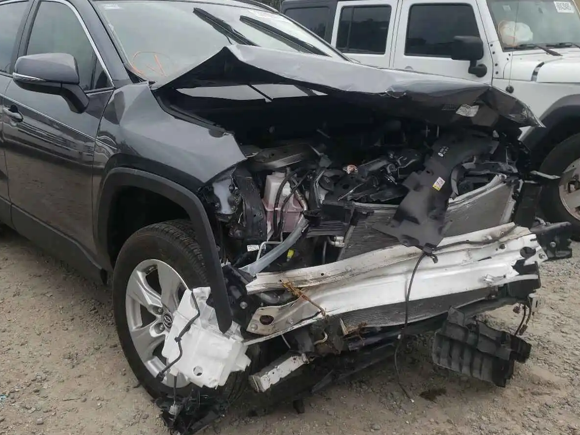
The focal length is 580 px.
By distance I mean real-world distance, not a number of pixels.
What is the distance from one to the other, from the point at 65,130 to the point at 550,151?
13.4 ft

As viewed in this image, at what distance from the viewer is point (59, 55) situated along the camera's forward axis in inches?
112

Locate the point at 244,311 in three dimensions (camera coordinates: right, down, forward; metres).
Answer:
(-0.17, 0.34, 2.11)

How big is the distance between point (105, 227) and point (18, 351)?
39.8 inches

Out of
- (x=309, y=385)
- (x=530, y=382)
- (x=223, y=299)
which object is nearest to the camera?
(x=223, y=299)

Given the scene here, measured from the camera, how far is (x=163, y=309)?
256 centimetres

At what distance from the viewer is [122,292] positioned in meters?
2.75

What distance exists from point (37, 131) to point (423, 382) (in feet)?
8.15

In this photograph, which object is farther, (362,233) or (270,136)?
(270,136)

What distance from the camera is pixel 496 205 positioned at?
281 cm

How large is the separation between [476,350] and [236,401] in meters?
1.12

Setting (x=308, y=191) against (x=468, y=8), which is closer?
(x=308, y=191)

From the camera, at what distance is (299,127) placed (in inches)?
114

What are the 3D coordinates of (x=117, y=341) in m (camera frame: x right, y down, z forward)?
(-0.99, 0.71, 3.30)

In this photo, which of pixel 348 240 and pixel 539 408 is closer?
pixel 348 240

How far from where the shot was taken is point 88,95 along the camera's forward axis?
287cm

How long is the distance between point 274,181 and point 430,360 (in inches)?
58.4

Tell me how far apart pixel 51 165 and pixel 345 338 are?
1865mm

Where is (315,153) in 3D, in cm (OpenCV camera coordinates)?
(12, -29, 267)

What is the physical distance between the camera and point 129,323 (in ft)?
9.01

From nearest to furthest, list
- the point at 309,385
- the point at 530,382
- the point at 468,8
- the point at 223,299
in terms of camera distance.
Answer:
1. the point at 223,299
2. the point at 309,385
3. the point at 530,382
4. the point at 468,8

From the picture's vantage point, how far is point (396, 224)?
2385mm

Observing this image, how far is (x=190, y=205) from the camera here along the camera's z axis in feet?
7.27
